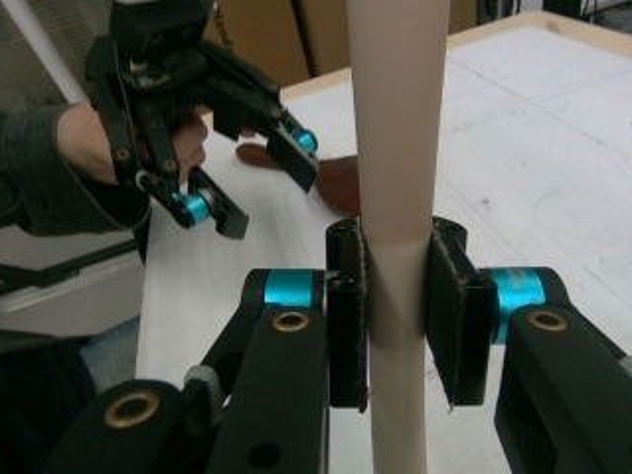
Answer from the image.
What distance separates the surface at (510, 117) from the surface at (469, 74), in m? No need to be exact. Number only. 0.12
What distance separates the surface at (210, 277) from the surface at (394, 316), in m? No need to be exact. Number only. 0.25
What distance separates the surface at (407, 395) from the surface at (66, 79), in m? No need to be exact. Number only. 2.35
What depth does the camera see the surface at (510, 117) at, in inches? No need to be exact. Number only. 15
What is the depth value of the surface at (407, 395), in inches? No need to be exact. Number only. 4
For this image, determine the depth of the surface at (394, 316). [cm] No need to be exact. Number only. 10
